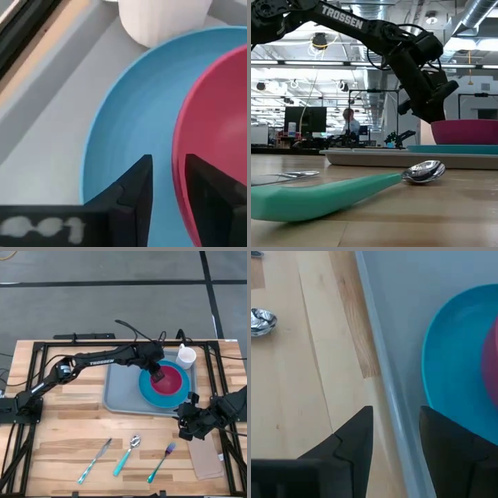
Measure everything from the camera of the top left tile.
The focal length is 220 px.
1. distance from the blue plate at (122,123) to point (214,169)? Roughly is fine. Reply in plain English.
Taking depth into account, the blue plate at (122,123) and point (214,169) are 0.11 metres apart.
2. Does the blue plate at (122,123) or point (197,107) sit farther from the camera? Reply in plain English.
For the blue plate at (122,123) versus point (197,107), the deeper object is the blue plate at (122,123).
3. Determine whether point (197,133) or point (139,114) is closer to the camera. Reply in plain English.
Comparing how far point (197,133) and point (139,114) are from the camera, the nearer is point (197,133).
